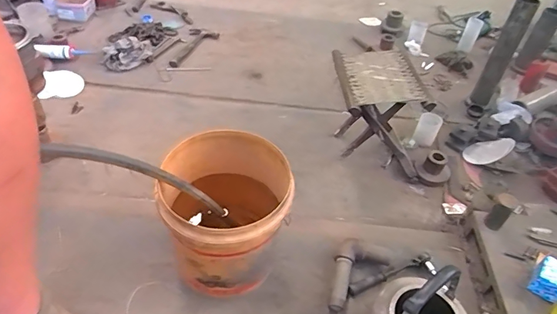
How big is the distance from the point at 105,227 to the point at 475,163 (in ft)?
4.147

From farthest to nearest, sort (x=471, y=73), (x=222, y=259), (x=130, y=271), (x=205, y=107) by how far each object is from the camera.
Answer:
1. (x=471, y=73)
2. (x=205, y=107)
3. (x=130, y=271)
4. (x=222, y=259)

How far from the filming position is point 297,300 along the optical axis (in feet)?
3.723

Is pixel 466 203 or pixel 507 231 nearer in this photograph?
pixel 507 231

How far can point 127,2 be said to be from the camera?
7.834 ft

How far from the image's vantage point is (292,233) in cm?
129.6

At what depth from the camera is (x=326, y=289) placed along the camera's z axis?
3.824 ft

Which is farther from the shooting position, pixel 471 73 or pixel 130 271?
pixel 471 73

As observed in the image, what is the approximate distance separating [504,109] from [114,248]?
1490 millimetres

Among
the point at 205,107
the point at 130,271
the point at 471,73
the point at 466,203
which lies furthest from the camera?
the point at 471,73

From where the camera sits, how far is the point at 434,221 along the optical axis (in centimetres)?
137.3

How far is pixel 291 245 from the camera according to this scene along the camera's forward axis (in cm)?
125.9

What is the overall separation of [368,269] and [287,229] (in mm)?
261

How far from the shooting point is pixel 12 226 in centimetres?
28.7

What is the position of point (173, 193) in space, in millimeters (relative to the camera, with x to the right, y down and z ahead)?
(-272, 94, 1121)

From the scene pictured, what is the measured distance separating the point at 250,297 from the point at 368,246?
1.192 feet

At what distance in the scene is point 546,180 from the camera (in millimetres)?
1490

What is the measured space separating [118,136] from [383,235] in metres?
0.937

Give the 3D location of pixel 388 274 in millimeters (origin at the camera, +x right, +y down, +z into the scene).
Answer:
(303, 326, 1195)

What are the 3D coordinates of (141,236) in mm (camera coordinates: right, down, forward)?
(-394, 229, 1240)

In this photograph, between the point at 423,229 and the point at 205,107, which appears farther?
the point at 205,107

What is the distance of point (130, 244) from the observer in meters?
1.219

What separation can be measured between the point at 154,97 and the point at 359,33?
112.1 cm
